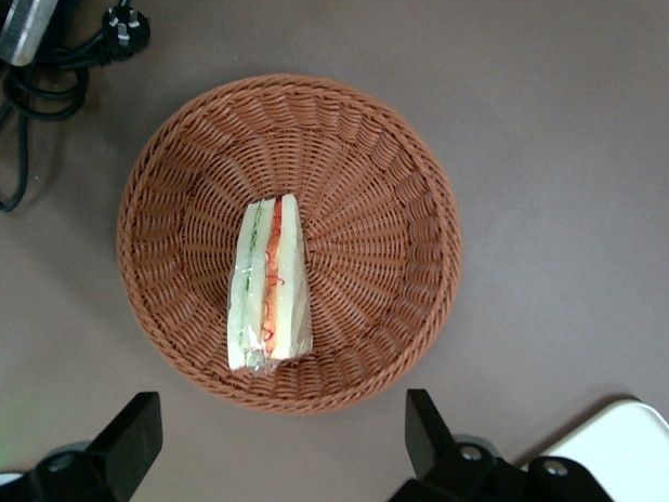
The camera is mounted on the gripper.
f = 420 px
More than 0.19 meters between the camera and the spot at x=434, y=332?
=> Yep
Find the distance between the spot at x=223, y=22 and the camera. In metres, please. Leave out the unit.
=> 0.377
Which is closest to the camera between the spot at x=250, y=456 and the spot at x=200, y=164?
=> spot at x=200, y=164
